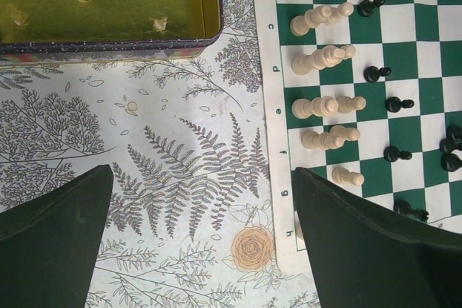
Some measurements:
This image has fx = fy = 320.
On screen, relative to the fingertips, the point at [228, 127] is higher.
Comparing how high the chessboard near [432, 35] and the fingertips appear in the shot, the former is higher.
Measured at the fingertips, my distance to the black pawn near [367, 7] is 0.249 m.
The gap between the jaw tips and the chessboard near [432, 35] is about 0.314 m.
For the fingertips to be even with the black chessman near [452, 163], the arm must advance 0.103 m.
